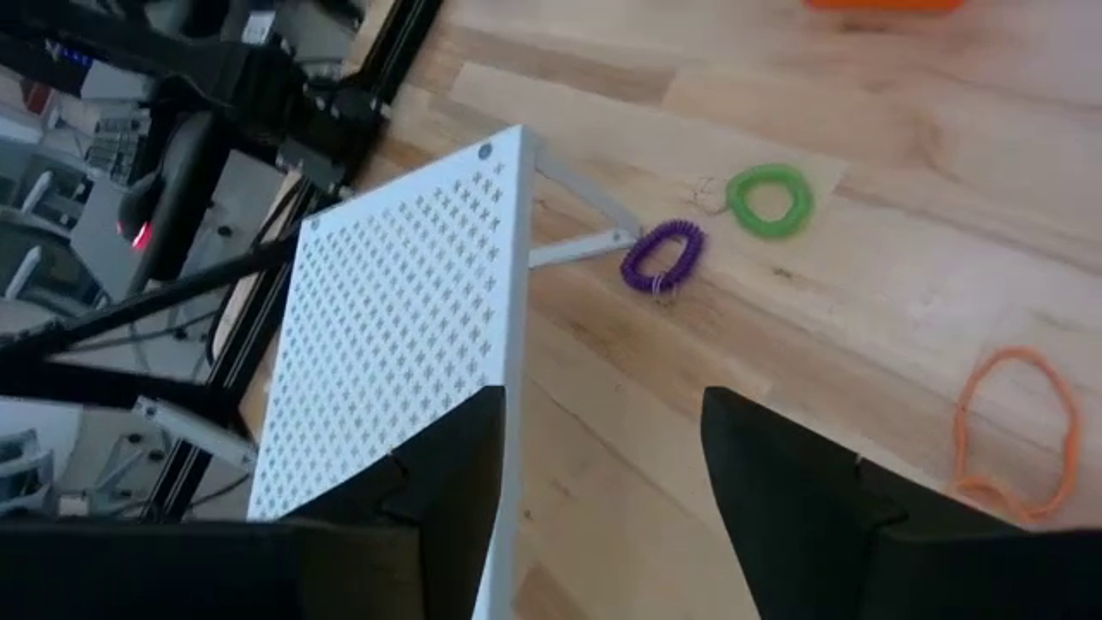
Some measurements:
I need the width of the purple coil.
57 millimetres
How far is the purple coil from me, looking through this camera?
371 millimetres
